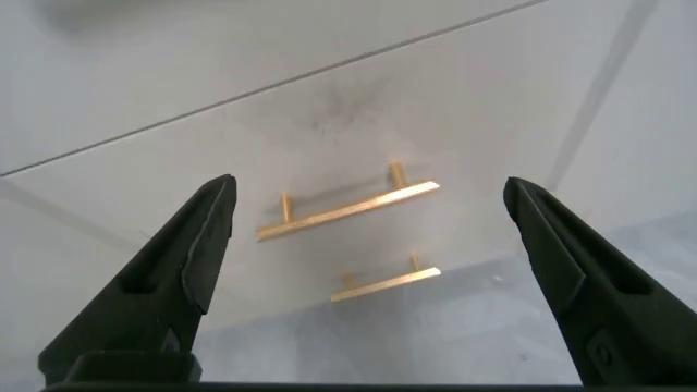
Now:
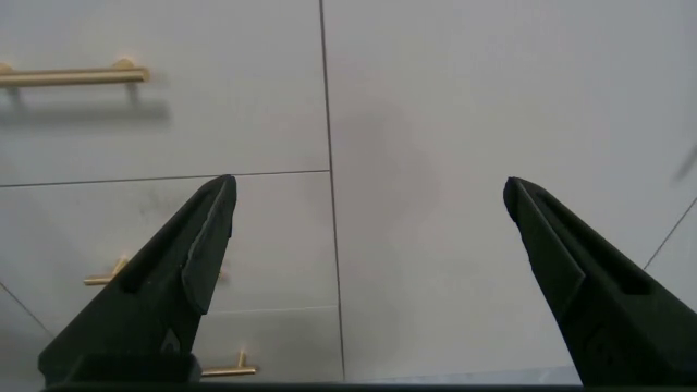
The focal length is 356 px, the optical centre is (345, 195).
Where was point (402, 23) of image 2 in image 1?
out of view
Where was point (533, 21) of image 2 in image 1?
out of view
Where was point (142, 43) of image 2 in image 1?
out of view
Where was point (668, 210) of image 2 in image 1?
out of view
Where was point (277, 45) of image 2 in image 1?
out of view
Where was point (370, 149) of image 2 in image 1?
out of view
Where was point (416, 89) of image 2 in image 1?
out of view
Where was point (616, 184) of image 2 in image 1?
out of view
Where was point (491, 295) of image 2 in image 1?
out of view
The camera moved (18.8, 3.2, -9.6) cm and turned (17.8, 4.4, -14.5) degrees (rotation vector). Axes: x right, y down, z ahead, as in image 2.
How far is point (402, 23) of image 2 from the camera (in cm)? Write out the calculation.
Same point in image 1: out of view, so can't triangulate
Depth ≈ 25.5 cm
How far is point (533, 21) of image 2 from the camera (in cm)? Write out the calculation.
Same point in image 1: out of view, so can't triangulate
Depth ≈ 26.1 cm
